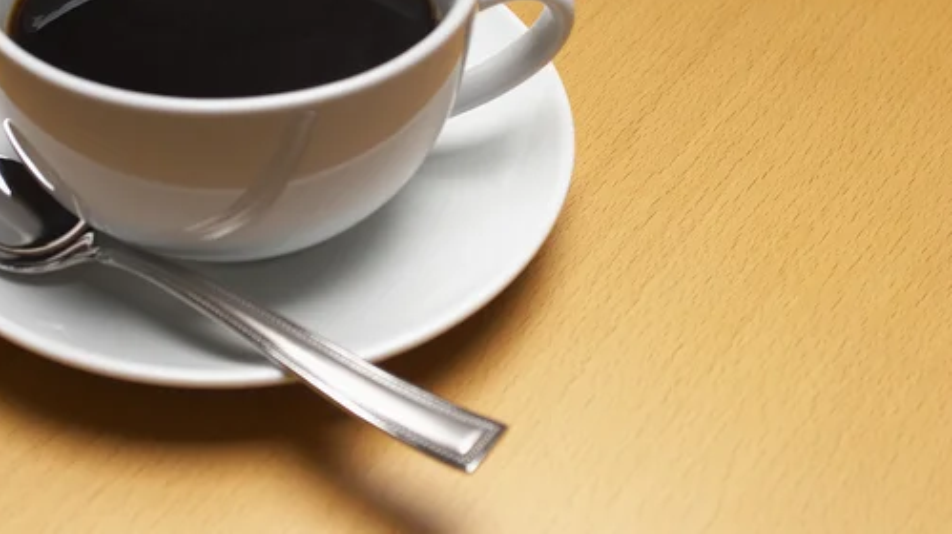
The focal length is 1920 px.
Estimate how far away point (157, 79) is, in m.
0.382
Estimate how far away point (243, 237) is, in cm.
37.5
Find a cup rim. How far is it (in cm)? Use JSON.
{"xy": [222, 103], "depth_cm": 34.5}
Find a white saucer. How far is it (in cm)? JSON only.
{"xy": [317, 285], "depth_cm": 38.8}
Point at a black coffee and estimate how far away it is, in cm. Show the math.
Position in the image: (220, 2)
Edges: (18, 2), (430, 2)
Apparent size = 430 - 18 = 412 px
Real size ≈ 8.8 cm
Depth = focal length * real size / apparent size = 1920 * 8.8 / 412 = 41.0 cm
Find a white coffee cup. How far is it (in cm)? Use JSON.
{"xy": [245, 140], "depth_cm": 35.0}
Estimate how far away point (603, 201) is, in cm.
42.4
